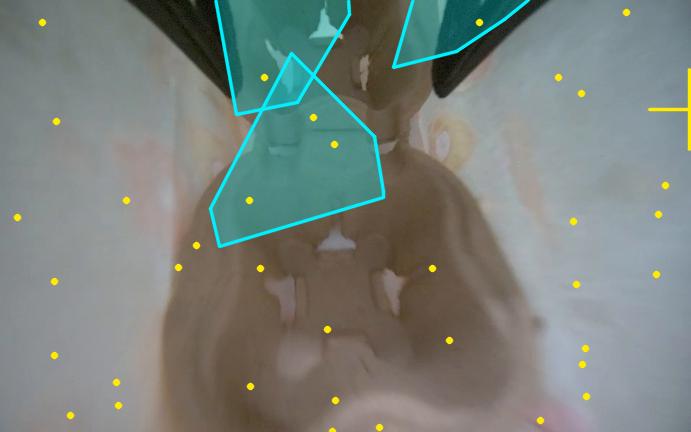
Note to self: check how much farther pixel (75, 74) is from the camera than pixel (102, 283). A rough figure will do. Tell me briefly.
Just about 43mm.
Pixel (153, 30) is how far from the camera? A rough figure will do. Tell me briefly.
Maybe 185mm.
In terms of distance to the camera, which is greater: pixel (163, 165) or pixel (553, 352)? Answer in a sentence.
It would be pixel (163, 165).
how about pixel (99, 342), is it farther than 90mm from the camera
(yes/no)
Yes.
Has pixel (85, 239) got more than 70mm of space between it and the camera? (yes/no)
Yes.
